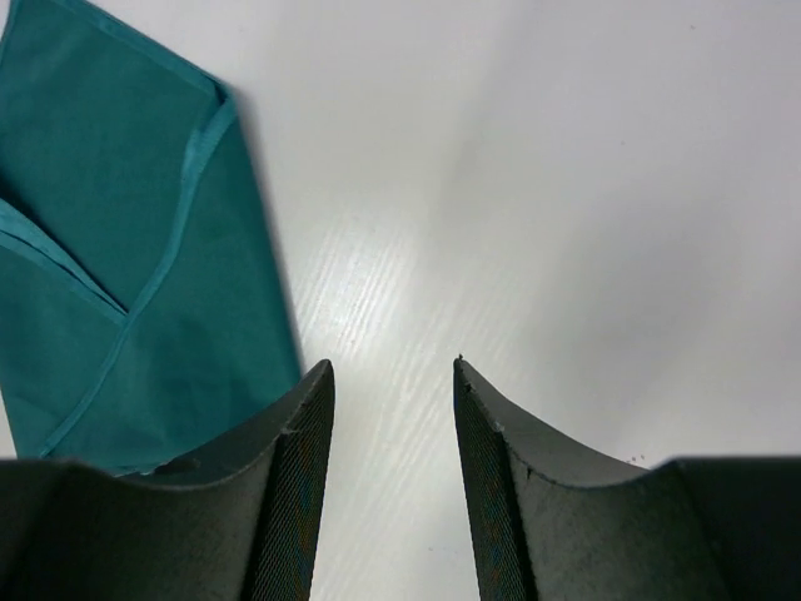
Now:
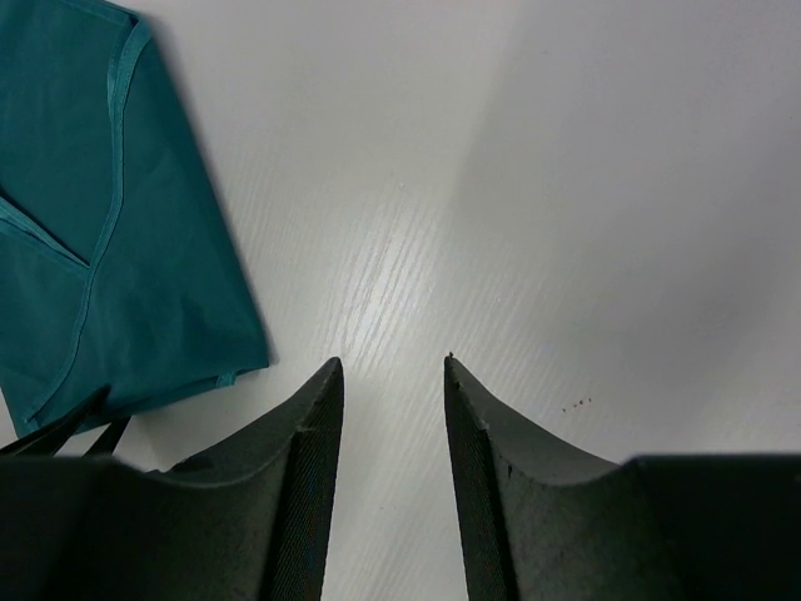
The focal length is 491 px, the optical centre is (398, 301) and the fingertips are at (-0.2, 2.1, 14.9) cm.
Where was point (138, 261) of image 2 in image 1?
[184, 319]
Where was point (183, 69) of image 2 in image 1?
[266, 146]
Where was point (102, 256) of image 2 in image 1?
[144, 306]
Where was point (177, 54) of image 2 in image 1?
[261, 131]
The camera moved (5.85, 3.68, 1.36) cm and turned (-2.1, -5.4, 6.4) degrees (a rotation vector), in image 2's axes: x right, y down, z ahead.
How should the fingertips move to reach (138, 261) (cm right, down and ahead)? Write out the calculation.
Same point in image 1: (184, 319)
Lens distortion: small
Without the rotation = (184, 319) rotated by (2.1, 5.4, -6.4) degrees = (239, 321)
Parallax in x = 239 − 138 = 101 px
Pixels from centre = 239 − 398 = -159 px
Depth = (focal length × move right − pixels from centre × move ahead) ÷ parallax = (491 × 5.85 − (-159) × 1.36) ÷ 101 = (2872.35 − (-216.24)) ÷ 101 = 3088.59 ÷ 101 = 30.6 cm
Right of the camera ≈ -16.4 cm
Down from the camera ≈ -2.6 cm
Offset = (right, down, depth) − fingertips = (-16.4, -2.6, 30.6) − (-0.2, 2.1, 14.9) = (-16.2, -4.7, 15.7) cm
Is that point where the fingertips would close? no
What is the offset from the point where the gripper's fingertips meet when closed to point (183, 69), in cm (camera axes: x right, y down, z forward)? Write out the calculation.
Same point in image 1: (266, 146)
Lens distortion: small
Without the rotation = (266, 146) rotated by (2.1, 5.4, -6.4) degrees = (296, 143)
Parallax in x = 296 − 183 = 113 px
Pixels from centre = 296 − 398 = -102 px
Depth = (focal length × move right − pixels from centre × move ahead) ÷ parallax = (491 × 5.85 − (-102) × 1.36) ÷ 113 = (2872.35 − (-138.72)) ÷ 113 = 3011.07 ÷ 113 = 26.6 cm
Right of the camera ≈ -11.8 cm
Down from the camera ≈ -12.7 cm
Offset = (right, down, depth) − fingertips = (-11.8, -12.7, 26.6) − (-0.2, 2.1, 14.9) = (-11.6, -14.8, 11.7) cm
Is that point where the fingertips would close? no
